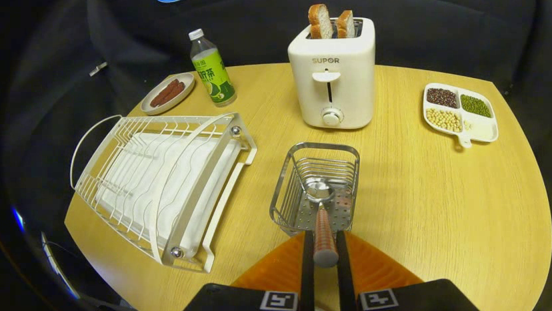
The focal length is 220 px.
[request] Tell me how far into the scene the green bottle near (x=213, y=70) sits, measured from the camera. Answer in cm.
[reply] 40.2 centimetres
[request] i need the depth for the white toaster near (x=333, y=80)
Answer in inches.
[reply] 9.9 inches
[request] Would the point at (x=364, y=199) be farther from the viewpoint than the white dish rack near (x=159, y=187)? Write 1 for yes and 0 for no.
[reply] 1
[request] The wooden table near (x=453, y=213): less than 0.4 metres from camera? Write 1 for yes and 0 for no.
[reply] 1
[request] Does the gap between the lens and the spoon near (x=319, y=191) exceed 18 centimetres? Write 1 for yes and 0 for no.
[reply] 1
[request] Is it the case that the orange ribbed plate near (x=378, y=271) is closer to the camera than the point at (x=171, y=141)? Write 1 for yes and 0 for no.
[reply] 1
